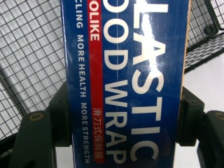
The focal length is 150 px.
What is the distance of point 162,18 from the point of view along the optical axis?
0.207 ft

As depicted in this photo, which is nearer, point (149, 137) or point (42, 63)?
point (149, 137)

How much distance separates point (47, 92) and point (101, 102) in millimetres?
176

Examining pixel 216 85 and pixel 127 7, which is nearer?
pixel 127 7

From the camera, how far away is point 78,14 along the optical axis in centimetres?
6.1

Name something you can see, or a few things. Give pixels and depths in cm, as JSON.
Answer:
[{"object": "blue box", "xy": [125, 84], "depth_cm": 6.9}]

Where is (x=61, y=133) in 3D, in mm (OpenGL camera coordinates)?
(-25, -24, -75)

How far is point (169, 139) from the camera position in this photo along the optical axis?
0.078 meters

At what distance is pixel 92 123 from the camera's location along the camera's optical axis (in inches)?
2.91

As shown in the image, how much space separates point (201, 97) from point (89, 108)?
0.230 meters

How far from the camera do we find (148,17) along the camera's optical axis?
63mm

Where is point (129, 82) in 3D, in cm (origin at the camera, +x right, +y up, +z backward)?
(0.8, 0.1, -6.9)

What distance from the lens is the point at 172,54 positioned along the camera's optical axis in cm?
6.7

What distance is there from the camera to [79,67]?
6.7cm

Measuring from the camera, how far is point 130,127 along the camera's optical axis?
0.075 meters
